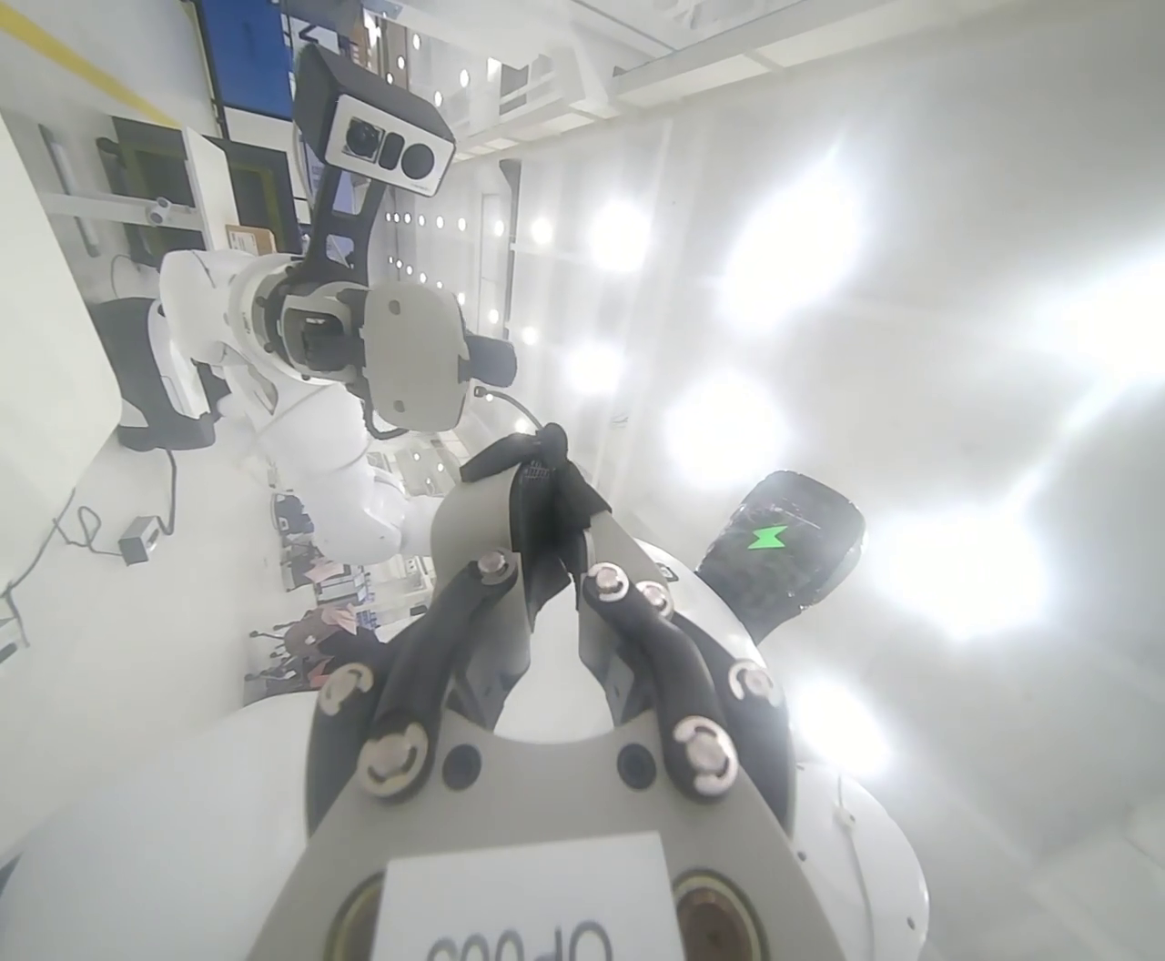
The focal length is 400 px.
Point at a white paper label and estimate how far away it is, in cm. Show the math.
Pixel: (596, 899)
Edges: (383, 896), (672, 896)
Span in the image = 672 − 383 = 289 px
True span ≈ 3.4 cm
Distance from the camera = focal length × true span / span in the image = 400 × 3.4 / 289 = 4.7 cm
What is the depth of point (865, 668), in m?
3.474
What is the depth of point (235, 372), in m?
0.291
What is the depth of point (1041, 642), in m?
2.724
